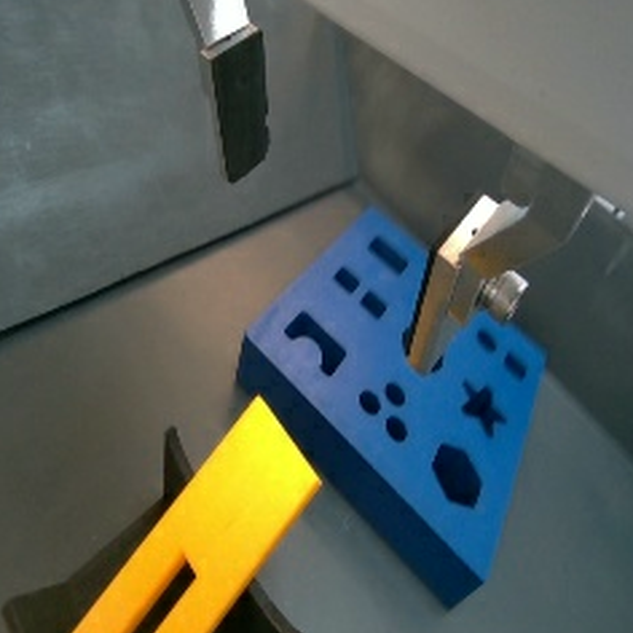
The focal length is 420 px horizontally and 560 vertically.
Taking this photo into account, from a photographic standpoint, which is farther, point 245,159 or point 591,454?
point 591,454

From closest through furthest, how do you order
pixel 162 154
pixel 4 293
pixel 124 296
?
1. pixel 4 293
2. pixel 124 296
3. pixel 162 154

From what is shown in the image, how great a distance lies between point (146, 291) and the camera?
40.1 centimetres

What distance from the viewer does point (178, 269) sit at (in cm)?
42.8

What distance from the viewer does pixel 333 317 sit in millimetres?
386

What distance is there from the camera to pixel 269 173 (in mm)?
510

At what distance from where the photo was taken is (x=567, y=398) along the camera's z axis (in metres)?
0.502

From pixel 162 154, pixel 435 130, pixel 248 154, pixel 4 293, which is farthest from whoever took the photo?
pixel 435 130

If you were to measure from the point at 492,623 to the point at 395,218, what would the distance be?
392mm

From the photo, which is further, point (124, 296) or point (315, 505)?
point (124, 296)

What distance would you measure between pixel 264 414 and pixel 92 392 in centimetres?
17.6

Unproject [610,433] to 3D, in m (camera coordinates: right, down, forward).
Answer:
(0.337, 0.101, 0.483)

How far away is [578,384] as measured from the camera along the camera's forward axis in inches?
19.50

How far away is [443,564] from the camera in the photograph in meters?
0.311

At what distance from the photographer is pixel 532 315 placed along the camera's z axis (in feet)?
1.686

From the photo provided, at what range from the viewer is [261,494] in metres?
0.230

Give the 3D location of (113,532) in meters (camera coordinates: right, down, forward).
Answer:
(-0.141, 0.113, 0.284)

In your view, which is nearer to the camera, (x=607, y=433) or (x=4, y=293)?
(x=4, y=293)

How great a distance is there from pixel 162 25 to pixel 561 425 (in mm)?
541

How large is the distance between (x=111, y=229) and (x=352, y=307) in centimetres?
23.3

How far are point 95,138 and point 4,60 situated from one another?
0.076 m

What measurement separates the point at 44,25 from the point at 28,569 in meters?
0.329

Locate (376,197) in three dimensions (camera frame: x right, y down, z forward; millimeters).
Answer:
(87, -129, 608)
